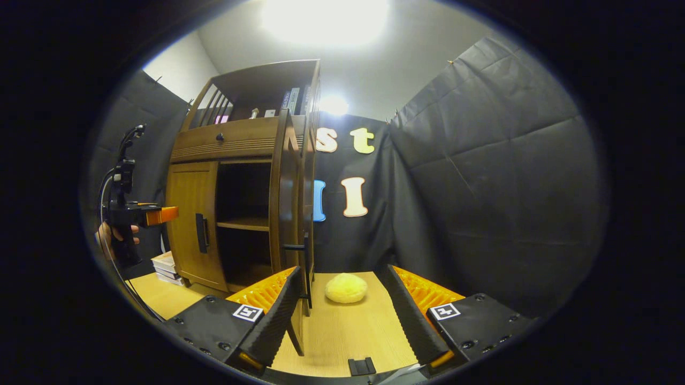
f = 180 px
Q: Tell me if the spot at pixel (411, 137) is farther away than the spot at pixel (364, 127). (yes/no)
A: no
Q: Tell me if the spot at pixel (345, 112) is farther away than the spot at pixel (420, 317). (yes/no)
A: yes
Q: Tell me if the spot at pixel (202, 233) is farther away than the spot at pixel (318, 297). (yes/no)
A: no
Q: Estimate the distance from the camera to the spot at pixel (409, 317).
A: 72 mm
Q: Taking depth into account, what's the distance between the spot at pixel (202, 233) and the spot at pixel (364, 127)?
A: 1450 mm
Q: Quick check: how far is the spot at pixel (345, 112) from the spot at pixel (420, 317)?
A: 1774 mm
